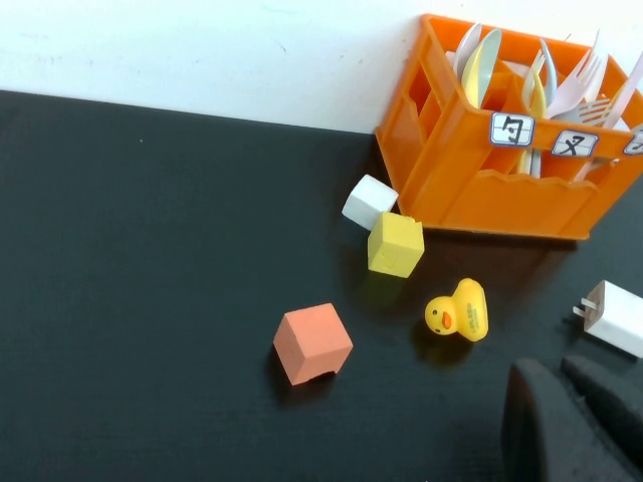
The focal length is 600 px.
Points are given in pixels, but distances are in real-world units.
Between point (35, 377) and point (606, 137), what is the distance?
0.465 m

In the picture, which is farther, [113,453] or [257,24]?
[257,24]

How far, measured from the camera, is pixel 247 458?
1.256 ft

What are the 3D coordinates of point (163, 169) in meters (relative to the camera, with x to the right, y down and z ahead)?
(-0.137, -0.072, 0.542)

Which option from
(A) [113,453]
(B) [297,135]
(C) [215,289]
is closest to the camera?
(A) [113,453]

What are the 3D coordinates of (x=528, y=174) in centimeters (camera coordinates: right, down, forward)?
(19.0, -6.8, 54.8)

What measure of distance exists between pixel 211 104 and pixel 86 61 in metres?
0.119

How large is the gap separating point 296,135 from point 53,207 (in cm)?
25.8

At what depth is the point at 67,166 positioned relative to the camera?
511mm

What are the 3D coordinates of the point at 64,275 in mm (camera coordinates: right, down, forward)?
(-180, 19, 436)

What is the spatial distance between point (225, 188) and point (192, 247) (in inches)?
3.24

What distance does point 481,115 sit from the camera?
473mm

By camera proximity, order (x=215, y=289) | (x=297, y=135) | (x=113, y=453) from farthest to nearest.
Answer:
1. (x=297, y=135)
2. (x=215, y=289)
3. (x=113, y=453)

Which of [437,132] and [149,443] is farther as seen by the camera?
[437,132]

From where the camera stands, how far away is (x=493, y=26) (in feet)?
1.878

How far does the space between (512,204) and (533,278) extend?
0.075 meters

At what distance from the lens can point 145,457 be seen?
0.365 meters

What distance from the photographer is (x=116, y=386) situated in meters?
0.390

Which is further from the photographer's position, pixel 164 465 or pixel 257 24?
pixel 257 24

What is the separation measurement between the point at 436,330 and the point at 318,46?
291mm

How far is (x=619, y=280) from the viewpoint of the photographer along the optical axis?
0.625 meters

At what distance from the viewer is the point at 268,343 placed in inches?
17.54

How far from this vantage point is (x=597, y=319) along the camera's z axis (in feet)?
1.768
